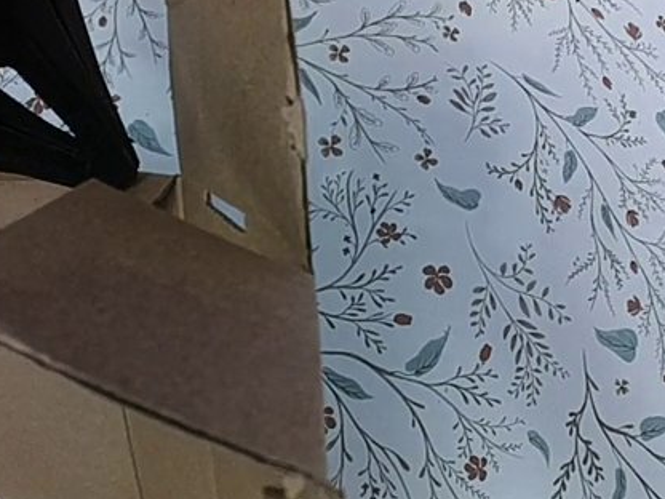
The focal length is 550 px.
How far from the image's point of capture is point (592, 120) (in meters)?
0.32

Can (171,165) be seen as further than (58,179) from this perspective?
Yes

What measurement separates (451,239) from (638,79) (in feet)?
0.65

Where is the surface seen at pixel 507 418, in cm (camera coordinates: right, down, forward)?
(9.5, 9.1, 27.6)

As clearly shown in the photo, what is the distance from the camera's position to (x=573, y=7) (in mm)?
346

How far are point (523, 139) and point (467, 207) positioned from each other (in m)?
0.06

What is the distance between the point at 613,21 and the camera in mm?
348

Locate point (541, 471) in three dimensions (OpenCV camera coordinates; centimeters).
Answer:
(11.6, 12.3, 27.1)

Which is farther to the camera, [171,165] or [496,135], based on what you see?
[496,135]

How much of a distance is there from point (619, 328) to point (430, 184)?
144 mm

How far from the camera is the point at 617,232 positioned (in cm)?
30.8

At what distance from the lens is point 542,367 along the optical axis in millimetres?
284

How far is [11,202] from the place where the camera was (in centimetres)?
17.4

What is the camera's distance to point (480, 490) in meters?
0.27

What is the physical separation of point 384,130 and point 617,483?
9.90 inches

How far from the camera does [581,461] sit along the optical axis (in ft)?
0.90

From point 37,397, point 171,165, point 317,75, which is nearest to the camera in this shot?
point 37,397

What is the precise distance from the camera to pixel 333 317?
0.28 m

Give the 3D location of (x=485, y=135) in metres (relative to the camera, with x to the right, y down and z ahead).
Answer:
(0.091, -0.068, 0.312)

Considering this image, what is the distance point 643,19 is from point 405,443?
1.169 ft

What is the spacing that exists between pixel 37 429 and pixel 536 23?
38.1 centimetres

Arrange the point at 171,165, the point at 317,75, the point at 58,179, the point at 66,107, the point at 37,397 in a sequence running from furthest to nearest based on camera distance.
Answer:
the point at 317,75, the point at 171,165, the point at 37,397, the point at 58,179, the point at 66,107

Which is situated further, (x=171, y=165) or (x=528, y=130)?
(x=528, y=130)
